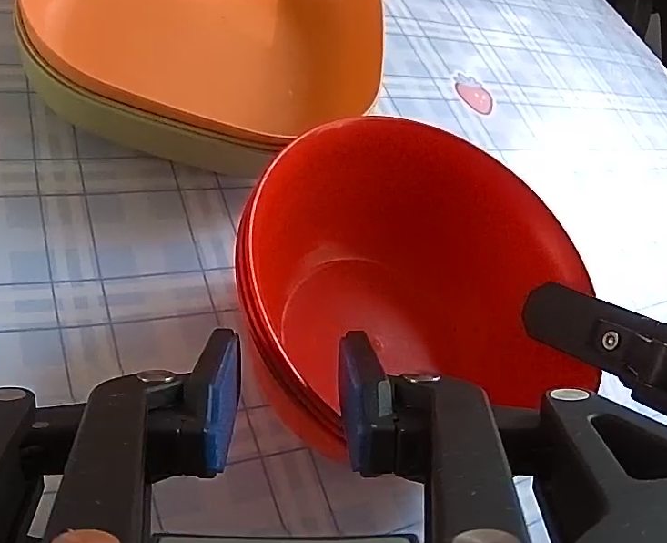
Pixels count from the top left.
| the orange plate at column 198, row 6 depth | 10.9 in |
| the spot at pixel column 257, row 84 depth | 10.7 in |
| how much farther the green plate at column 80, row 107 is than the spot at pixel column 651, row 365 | 2.3 in |
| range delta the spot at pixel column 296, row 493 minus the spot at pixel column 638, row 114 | -9.3 in |
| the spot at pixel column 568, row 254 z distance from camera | 8.1 in |
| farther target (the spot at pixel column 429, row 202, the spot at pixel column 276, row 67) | the spot at pixel column 276, row 67 |
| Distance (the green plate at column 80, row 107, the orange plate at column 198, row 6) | 3.7 in |
